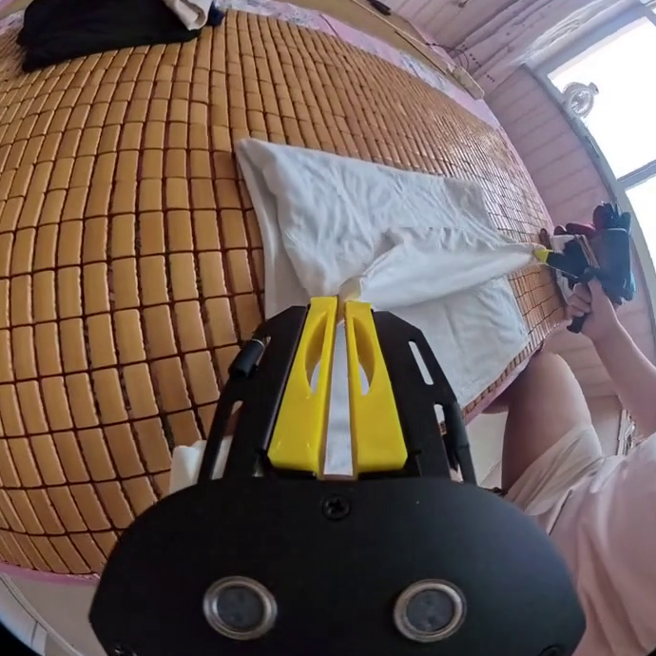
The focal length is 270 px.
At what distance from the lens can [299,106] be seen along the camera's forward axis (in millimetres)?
296

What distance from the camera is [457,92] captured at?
73.8 cm

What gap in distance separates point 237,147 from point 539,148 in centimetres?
194.4

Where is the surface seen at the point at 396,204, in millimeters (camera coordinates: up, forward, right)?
(171, 340, 95)

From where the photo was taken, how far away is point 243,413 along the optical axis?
7.4cm

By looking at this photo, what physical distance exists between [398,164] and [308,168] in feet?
0.63

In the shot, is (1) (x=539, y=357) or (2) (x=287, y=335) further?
(1) (x=539, y=357)

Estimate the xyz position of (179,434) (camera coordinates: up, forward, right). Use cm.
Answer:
(-8.0, 17.5, -11.0)

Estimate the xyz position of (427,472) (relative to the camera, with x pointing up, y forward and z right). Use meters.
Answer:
(-0.036, 0.059, 0.024)

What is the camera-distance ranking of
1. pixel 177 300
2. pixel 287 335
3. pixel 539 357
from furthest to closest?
pixel 539 357, pixel 177 300, pixel 287 335

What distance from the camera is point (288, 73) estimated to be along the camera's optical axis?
0.30m

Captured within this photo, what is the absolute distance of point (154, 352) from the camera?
177 mm

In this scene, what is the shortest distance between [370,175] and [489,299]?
284mm

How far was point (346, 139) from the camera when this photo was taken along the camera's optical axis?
0.33 m

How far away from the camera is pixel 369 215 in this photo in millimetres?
308

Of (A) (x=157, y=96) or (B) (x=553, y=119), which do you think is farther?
(B) (x=553, y=119)

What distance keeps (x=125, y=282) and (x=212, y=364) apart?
0.09m

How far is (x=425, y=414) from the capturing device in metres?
0.07

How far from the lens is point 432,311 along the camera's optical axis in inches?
12.94

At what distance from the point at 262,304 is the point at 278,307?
0.044 feet

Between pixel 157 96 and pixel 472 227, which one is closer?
pixel 157 96

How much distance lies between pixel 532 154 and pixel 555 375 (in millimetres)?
1628

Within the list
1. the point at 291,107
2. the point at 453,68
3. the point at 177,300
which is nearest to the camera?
the point at 177,300
